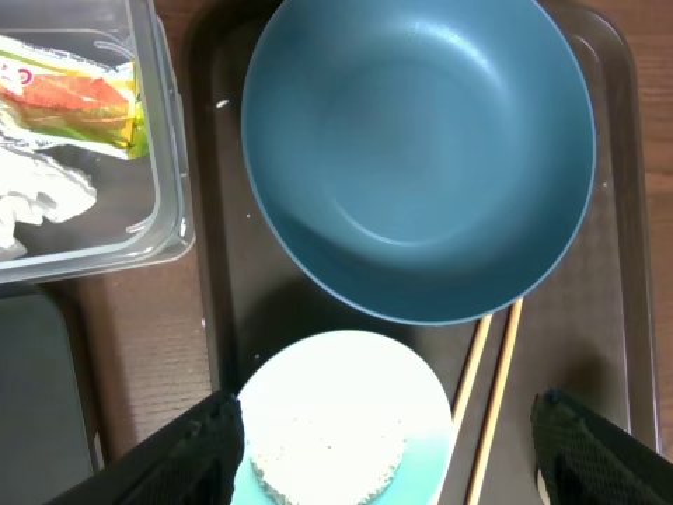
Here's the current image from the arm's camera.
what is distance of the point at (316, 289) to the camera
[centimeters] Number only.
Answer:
27.5
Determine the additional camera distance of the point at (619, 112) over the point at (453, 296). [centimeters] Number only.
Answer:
5.1
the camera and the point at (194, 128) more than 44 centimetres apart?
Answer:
No
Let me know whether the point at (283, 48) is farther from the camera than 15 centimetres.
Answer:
Yes
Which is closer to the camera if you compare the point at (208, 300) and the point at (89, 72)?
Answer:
point at (89, 72)
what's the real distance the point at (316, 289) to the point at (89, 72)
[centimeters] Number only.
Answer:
15.8
